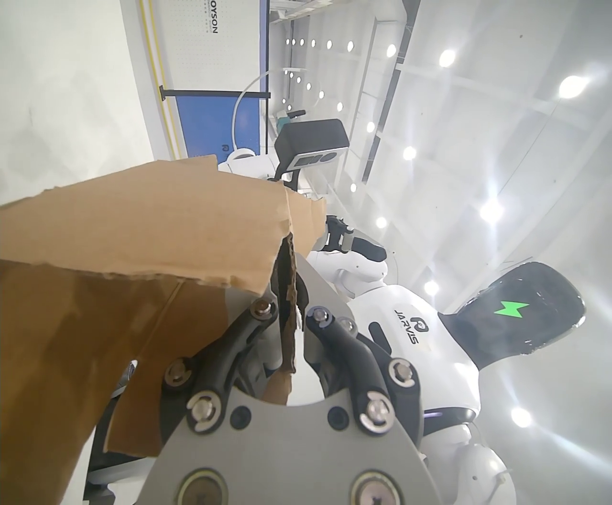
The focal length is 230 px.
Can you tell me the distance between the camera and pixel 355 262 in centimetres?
59.1

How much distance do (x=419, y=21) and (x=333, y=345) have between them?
5.939m

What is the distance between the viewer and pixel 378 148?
200.25 inches

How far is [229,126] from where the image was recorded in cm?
269.5

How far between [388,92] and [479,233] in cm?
324.8

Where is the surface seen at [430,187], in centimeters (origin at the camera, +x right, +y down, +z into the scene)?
(259.2, -130.7, 423.0)

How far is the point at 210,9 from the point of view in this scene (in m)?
1.936

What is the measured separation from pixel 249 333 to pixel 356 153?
626.5 centimetres

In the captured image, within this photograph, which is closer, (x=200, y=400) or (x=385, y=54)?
(x=200, y=400)

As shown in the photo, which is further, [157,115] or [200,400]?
[157,115]

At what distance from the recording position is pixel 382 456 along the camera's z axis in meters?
0.049

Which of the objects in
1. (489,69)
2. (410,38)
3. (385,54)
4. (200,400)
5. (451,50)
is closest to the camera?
(200,400)

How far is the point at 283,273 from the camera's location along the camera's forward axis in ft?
0.382

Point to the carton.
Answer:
(142, 231)

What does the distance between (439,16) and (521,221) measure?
11.640 ft

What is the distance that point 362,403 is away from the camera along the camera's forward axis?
2.29 inches

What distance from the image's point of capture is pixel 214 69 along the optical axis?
2.271 meters

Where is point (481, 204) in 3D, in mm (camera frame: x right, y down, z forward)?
(3006, -830, 3511)
